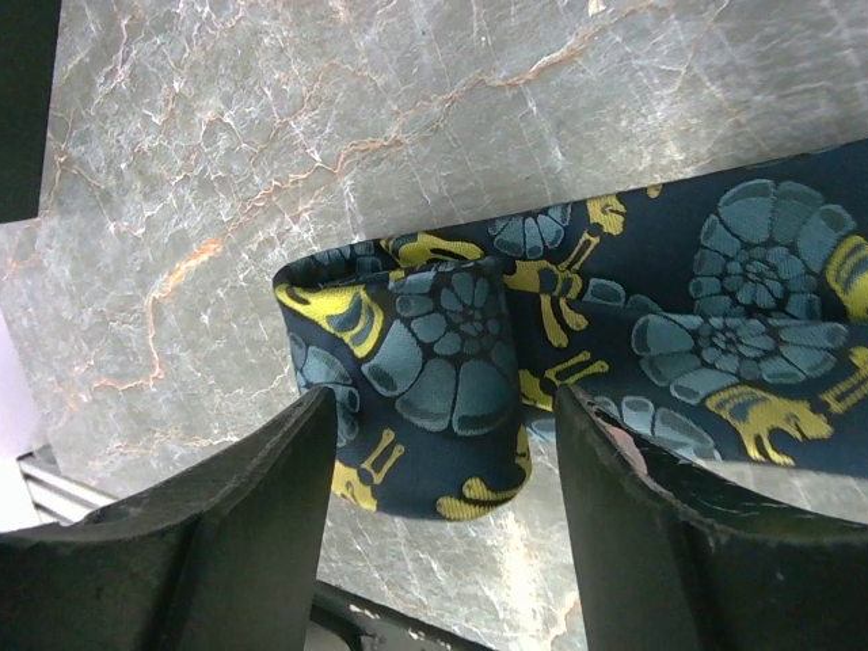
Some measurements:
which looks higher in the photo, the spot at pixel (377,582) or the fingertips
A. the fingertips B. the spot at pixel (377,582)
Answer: A
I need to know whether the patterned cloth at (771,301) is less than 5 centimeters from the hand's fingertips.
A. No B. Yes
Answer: A
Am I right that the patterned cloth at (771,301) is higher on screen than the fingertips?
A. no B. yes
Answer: B
